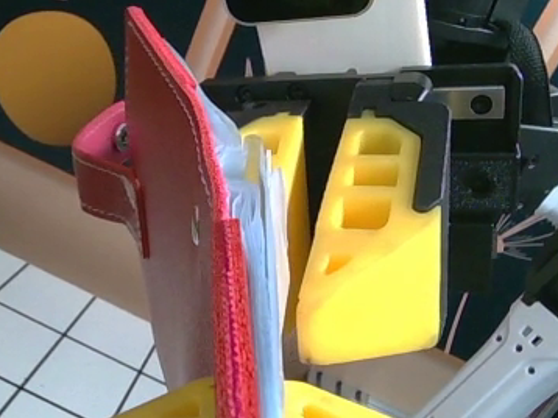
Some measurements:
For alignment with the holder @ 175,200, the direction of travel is left.
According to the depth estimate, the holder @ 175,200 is 113 mm from the camera.
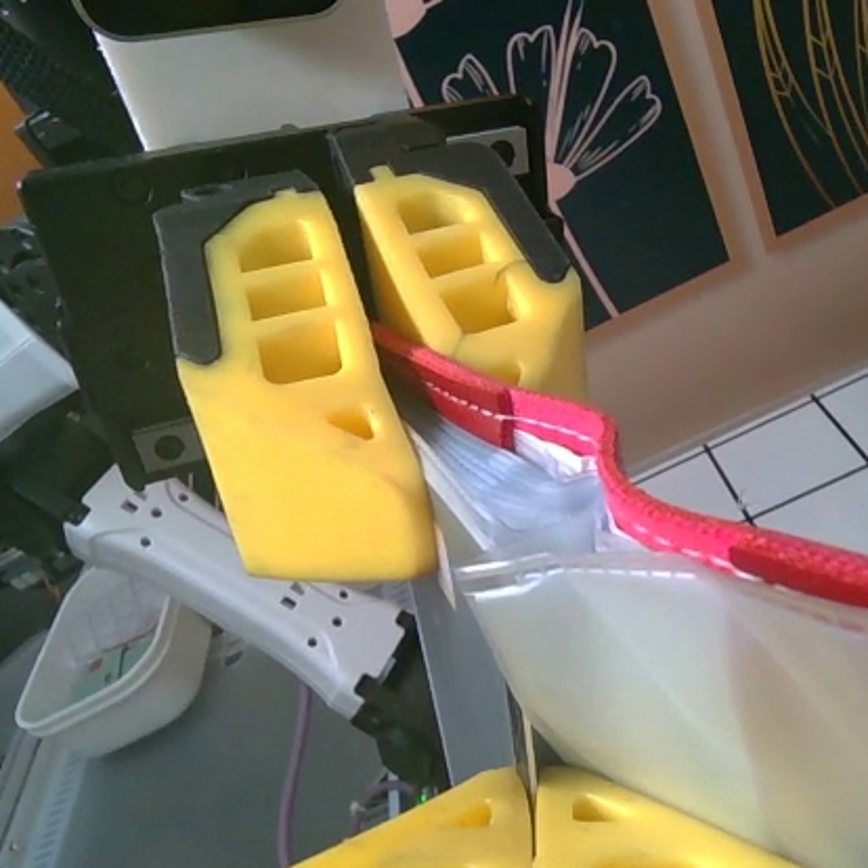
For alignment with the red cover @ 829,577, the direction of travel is right.
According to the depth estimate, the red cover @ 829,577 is 57 mm from the camera.
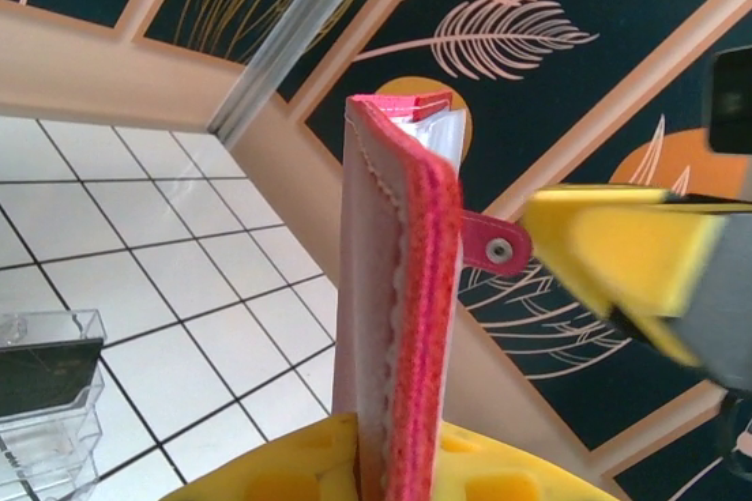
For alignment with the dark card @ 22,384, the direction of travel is left.
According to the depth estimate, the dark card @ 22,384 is 327 mm from the camera.
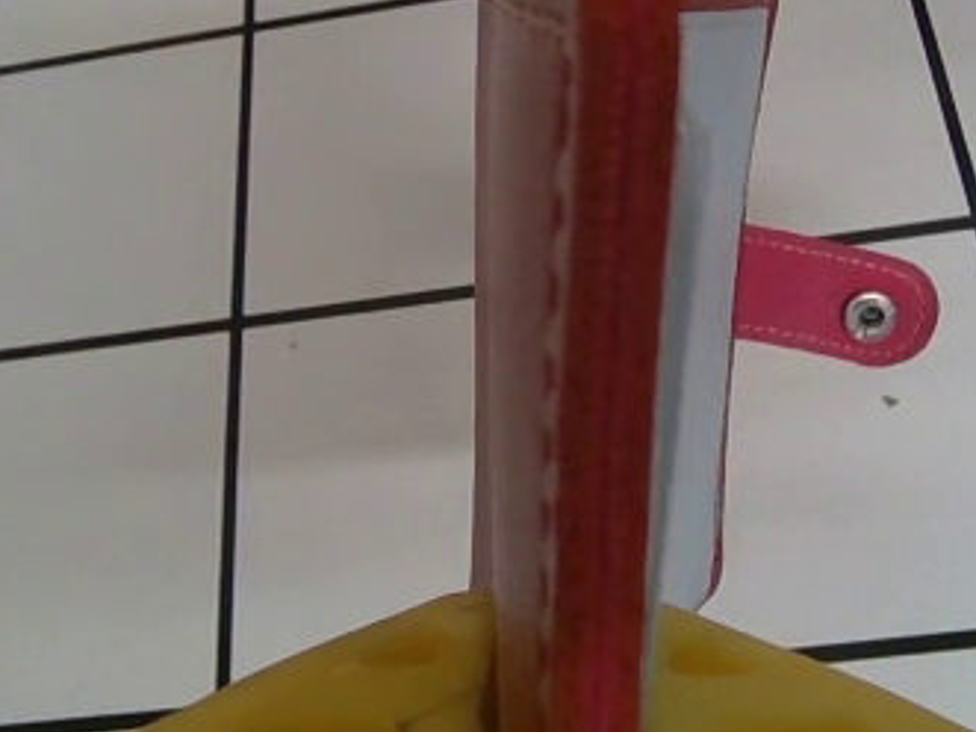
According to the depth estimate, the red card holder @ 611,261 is 54 mm from the camera.
